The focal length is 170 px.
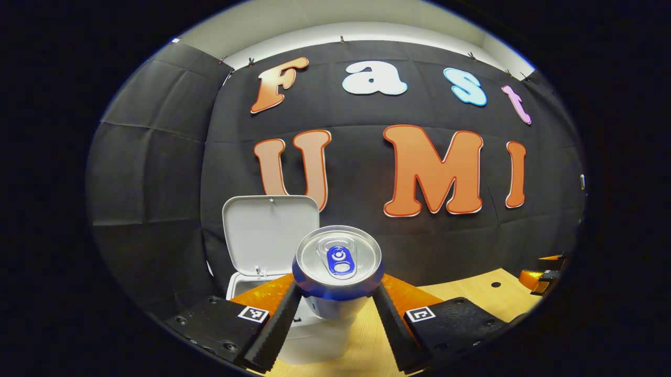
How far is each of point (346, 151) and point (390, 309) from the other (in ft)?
1.621

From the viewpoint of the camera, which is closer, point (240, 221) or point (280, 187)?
point (240, 221)

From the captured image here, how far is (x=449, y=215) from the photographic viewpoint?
0.459 meters

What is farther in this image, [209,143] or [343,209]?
[209,143]

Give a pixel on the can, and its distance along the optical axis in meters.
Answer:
(337,261), 0.088 meters

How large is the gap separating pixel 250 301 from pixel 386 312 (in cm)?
7.9

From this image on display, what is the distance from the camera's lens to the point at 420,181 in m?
0.456

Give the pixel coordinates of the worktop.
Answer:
(472, 298)

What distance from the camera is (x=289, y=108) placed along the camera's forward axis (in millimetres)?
562

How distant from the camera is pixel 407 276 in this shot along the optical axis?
0.530 meters

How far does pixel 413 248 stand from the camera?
0.500 metres

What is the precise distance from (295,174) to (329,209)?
180mm

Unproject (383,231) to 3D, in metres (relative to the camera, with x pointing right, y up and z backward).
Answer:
(0.159, -0.147, -0.514)

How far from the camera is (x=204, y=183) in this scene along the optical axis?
0.597 meters

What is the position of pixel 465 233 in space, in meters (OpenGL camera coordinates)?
(0.484, -0.177, -0.464)

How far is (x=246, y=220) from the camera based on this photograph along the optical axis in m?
0.291

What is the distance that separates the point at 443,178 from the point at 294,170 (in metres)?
0.490

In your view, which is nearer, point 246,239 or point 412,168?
point 246,239

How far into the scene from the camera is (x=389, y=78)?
0.463 metres
